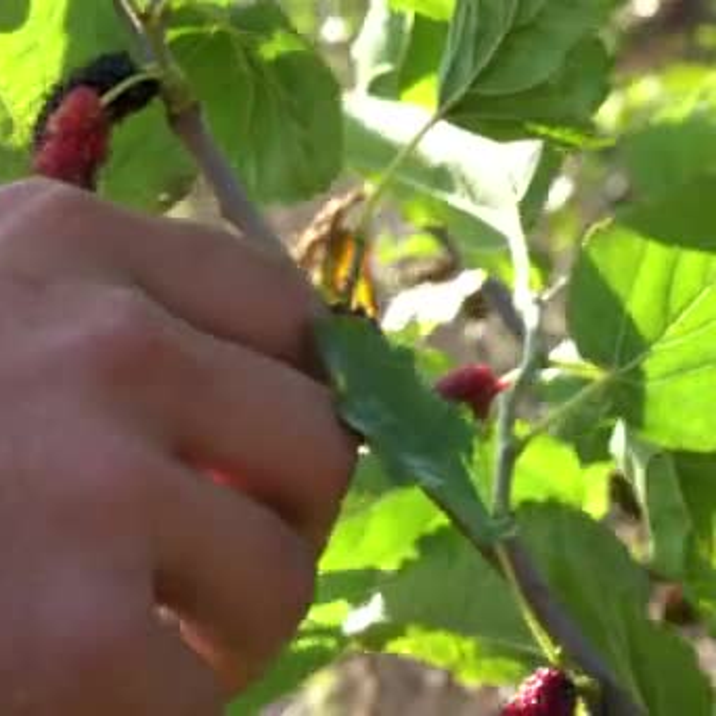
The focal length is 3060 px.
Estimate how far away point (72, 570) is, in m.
0.48
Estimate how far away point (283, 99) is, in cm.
59.1
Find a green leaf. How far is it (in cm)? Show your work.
Position in the image: (403, 419)
Edges: (327, 319), (493, 539)
Span in the image = √((493 − 327)² + (539 − 319)²) = 276 px
True span ≈ 4.7 cm
Depth = focal length × true span / span in the image = 3060 × 4.7 / 276 = 52.1 cm
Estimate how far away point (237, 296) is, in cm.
52.8
